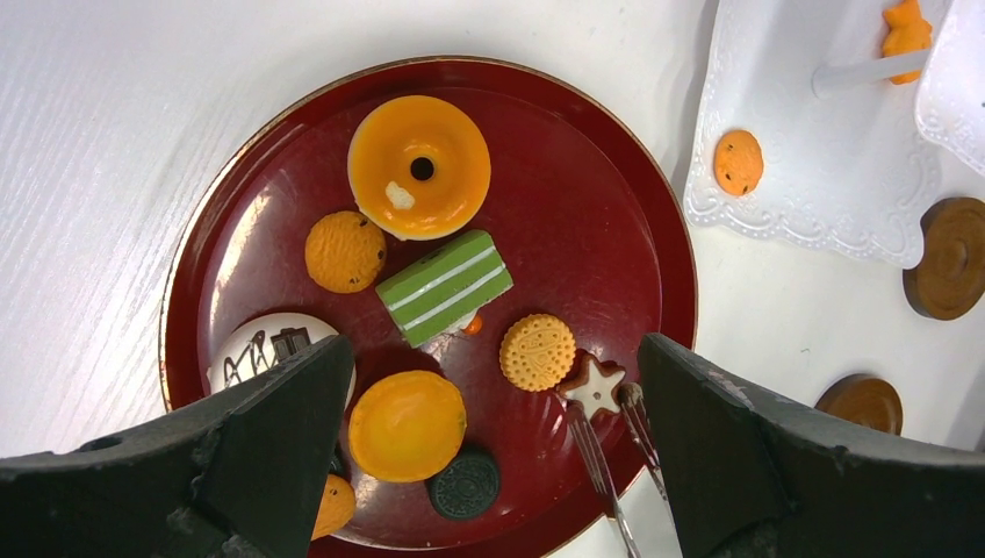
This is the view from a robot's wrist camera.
If the red tray at (580, 215) were slid to the orange sweet at (408, 413), which way would it move in the image, down or up?

Down.

Someone wants to drag the brown coaster at (946, 279) to the red tray at (580, 215). Do they drag it right or left in the picture?

Left.

Versus the red tray at (580, 215), is the orange donut at (418, 151) further right or further left in the image?

Left.

If the orange sweet at (408, 413) had to go to where the brown coaster at (946, 279) is, what would the move be in the camera's left/right, up/down and forward/back directions? In m, please.

0.443 metres to the right, then 0.071 metres up, then 0.176 metres forward.

relative to the green striped cake at (436, 293), is the brown coaster at (946, 279) left or right in the picture?

Right.

In the frame, which way do you look from the green striped cake at (436, 293) to find the orange sweet at (408, 413): down or up?

Down.

is the green striped cake at (436, 293) less than 0.057 metres across

Yes.

Is the orange donut at (418, 151) thinner than 0.1 metres in width?

Yes.

